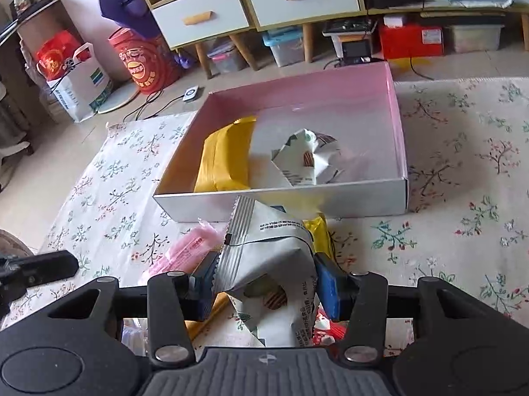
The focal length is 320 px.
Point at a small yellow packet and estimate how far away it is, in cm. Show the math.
Location: (224, 152)
Opposite edges: (202, 152), (248, 156)
Size in pixels = sqrt((248 - 202)^2 + (156 - 152)^2) = 46 px
Actual size: about 5.0 cm
Depth = focal length * actual size / size in pixels = 320 * 5.0 / 46 = 34.8 cm
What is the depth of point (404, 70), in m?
0.96
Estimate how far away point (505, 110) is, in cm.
30.8
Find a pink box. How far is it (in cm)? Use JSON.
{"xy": [350, 103], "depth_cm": 39.5}
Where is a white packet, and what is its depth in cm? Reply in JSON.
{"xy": [266, 270], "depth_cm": 12.0}
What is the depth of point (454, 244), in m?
0.23
